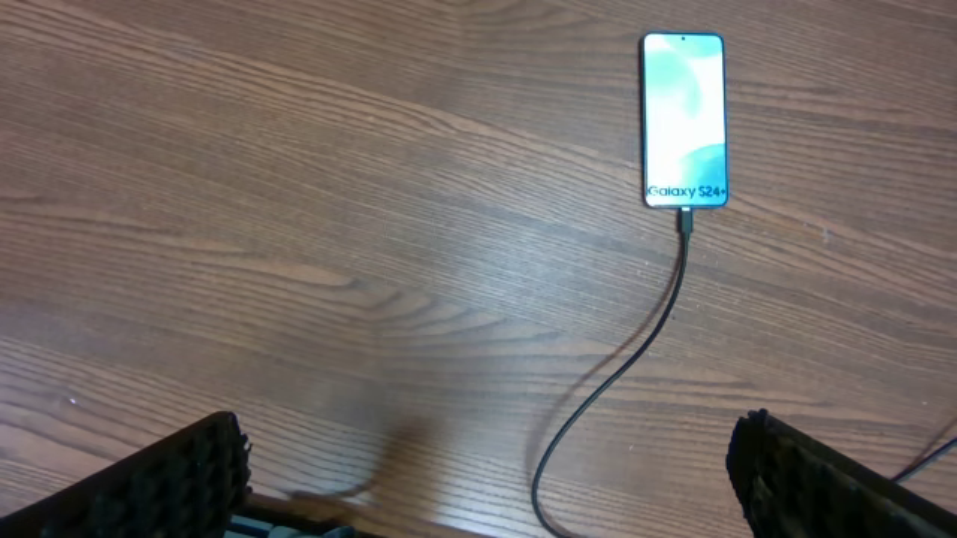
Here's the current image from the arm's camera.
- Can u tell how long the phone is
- 155 millimeters
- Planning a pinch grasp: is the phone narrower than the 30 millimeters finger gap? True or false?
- False
